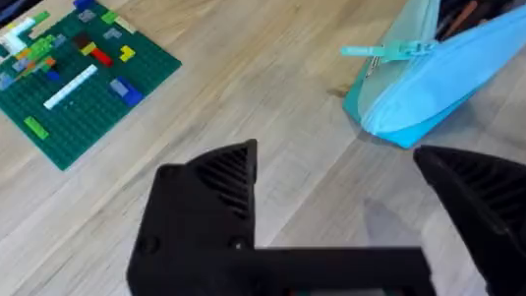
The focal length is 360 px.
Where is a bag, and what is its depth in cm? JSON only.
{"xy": [450, 65], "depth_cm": 28.6}
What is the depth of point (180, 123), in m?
0.364
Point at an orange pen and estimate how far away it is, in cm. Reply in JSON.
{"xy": [460, 16], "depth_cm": 35.9}
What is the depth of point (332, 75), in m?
0.379
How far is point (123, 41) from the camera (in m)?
0.409
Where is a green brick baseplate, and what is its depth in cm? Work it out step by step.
Position in the image: (72, 75)
Edges: (18, 127), (130, 27)
Size in pixels = sqrt((130 - 18)^2 + (127 - 27)^2) = 150 px
True size: about 15.8 cm
Distance from the camera = focal length * true size / size in pixels = 360 * 15.8 / 150 = 37.9 cm
